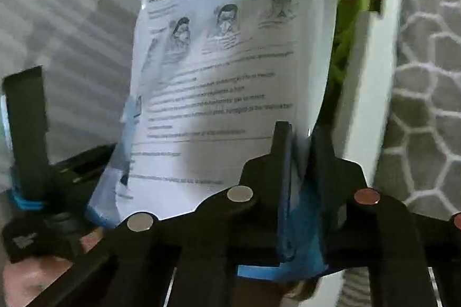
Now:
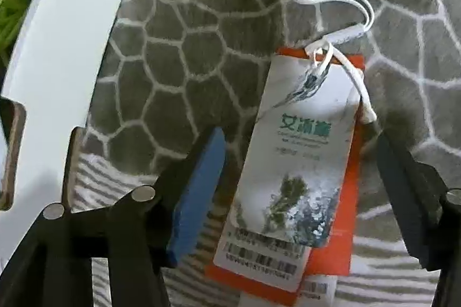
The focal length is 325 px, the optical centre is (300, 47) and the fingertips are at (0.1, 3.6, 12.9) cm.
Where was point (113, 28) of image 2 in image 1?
[391, 99]
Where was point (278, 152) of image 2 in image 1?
out of view
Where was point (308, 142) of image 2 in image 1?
out of view
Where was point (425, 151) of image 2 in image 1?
out of view
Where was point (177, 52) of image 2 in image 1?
out of view
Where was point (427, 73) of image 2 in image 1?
out of view
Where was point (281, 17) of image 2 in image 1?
out of view
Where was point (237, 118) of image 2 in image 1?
out of view
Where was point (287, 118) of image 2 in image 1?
out of view
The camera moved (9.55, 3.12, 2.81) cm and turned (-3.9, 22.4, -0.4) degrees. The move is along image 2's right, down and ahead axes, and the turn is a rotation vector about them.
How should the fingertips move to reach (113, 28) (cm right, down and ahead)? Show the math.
Same point in image 1: (391, 99)
Lens distortion: too large to triangulate
Estimated depth ≈ 18.3 cm
Right of the camera ≈ -12.0 cm
Down from the camera ≈ -1.2 cm
Offset = (right, down, depth) − fingertips = (-12.0, -1.2, 18.3) − (0.1, 3.6, 12.9) = (-12.1, -4.8, 5.4) cm
Between the fingers? no
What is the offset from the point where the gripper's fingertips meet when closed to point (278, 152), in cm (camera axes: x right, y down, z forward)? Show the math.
Same point in image 1: out of view, so can't triangulate
Estimated depth ≈ 14.3 cm
Right of the camera ≈ -1.0 cm
Down from the camera ≈ 4.8 cm
Offset = (right, down, depth) − fingertips = (-1.0, 4.8, 14.3) − (0.1, 3.6, 12.9) = (-1.1, 1.2, 1.4) cm
Between the fingers? maybe
